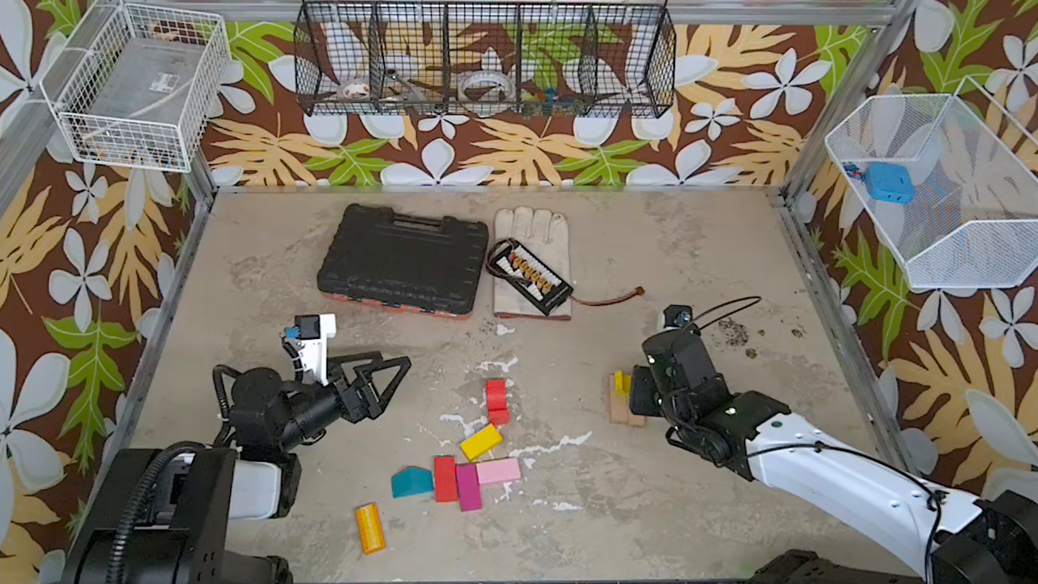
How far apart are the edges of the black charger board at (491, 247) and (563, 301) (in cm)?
16.0
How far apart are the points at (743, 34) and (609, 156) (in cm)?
31.8
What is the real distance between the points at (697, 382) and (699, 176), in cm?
69.3
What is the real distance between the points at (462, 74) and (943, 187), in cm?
72.2
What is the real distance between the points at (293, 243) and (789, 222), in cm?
96.7
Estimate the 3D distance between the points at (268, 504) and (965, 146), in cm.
99.3
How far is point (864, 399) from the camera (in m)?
0.97
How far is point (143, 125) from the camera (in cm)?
76.9
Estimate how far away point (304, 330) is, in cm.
77.2
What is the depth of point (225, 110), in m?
1.12
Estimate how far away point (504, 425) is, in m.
0.92
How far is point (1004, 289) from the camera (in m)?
0.76
